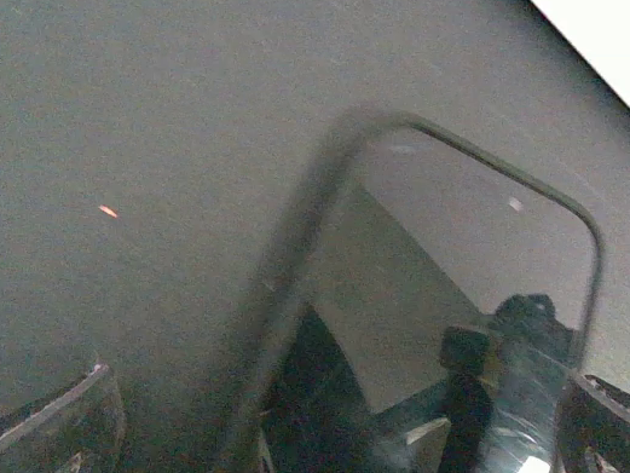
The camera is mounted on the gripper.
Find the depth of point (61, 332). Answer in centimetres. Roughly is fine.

Depth: 10 centimetres.

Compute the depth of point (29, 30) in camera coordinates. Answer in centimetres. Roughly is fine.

Depth: 11 centimetres.

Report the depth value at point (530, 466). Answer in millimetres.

Its depth is about 107 millimetres.

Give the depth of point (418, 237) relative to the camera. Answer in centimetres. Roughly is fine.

12 centimetres.

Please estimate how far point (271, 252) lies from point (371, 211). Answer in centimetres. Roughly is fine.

roughly 3 centimetres

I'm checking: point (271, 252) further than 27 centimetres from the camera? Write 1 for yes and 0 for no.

0

